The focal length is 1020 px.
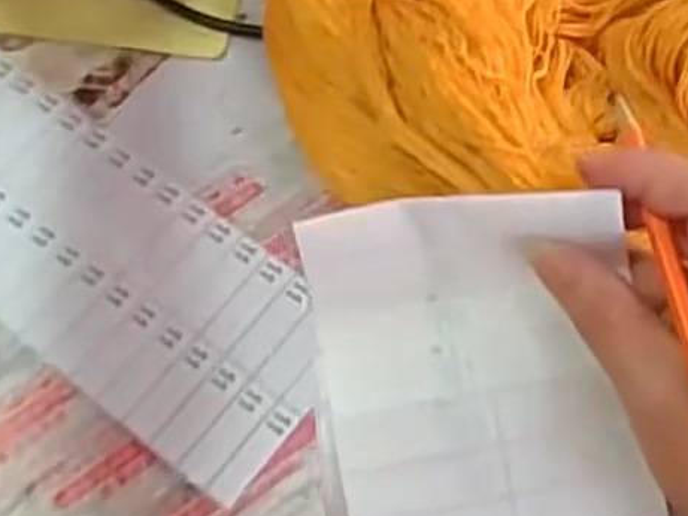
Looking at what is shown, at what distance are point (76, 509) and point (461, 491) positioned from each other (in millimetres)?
215

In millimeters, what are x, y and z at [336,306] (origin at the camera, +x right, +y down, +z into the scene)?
(-2, 15, 333)

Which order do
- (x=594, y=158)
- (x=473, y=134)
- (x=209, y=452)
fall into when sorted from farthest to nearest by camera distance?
(x=209, y=452) → (x=473, y=134) → (x=594, y=158)

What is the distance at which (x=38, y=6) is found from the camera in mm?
573

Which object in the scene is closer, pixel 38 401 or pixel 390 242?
pixel 390 242

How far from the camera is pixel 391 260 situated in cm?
33.0

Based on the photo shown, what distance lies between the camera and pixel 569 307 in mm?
318

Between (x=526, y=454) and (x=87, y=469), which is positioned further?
(x=87, y=469)

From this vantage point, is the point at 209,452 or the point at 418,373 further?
the point at 209,452

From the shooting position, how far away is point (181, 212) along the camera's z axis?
520 mm

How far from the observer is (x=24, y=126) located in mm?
549

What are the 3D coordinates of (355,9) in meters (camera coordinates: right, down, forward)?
(0.006, -0.112, 0.463)

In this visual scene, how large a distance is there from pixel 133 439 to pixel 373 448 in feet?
0.611

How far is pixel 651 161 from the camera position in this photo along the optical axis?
0.293 m

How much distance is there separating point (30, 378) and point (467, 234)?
0.861ft

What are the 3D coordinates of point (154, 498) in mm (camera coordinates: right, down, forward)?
(-82, 106, 475)

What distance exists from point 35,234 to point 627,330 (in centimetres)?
32.5

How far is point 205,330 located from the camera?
19.60 inches

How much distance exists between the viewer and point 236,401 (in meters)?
0.483

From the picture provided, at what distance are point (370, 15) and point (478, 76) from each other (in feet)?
0.209

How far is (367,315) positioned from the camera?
333mm

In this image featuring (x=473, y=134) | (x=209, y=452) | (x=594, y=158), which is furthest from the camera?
(x=209, y=452)

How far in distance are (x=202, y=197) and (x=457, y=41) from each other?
0.534 feet
